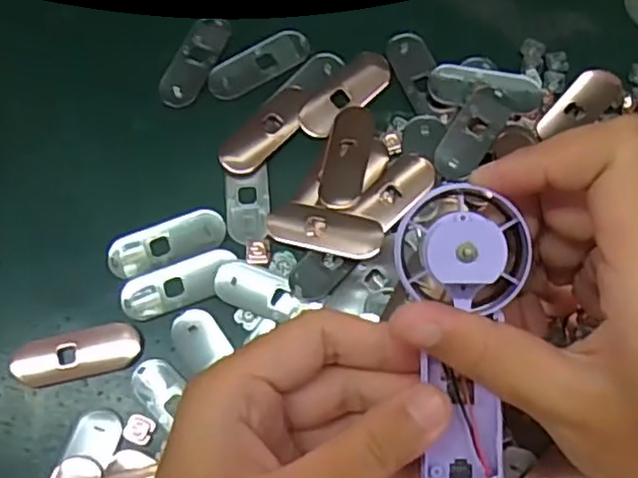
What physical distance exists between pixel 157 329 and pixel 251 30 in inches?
5.78

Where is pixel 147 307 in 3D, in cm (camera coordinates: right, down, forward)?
(-7.1, 2.8, 28.1)

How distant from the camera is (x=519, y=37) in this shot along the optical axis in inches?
12.45

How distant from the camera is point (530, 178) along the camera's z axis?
0.19 m

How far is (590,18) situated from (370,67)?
4.27 inches

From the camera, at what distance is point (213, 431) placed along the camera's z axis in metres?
0.19

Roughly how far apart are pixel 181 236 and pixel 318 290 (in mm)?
64

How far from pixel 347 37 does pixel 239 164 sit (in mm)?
83

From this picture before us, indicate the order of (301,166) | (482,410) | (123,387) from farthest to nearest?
(301,166)
(123,387)
(482,410)

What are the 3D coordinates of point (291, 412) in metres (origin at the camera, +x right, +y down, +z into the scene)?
(-0.009, 0.055, 0.216)

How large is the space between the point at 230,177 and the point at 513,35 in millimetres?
148

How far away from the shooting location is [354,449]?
0.19 meters

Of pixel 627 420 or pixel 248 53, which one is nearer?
pixel 627 420

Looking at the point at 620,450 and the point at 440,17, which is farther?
the point at 440,17

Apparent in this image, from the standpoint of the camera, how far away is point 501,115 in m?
0.30

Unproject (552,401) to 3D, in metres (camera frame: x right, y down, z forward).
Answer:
(0.065, 0.045, 0.189)

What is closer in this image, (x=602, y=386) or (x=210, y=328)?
(x=602, y=386)

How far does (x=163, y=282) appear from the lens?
0.28 meters

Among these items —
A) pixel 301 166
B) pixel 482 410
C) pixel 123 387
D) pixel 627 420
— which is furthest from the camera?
pixel 301 166

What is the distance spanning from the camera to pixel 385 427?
0.19m

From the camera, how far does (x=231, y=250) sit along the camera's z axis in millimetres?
286

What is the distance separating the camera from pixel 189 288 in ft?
0.93

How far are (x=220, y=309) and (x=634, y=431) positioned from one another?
15.8cm
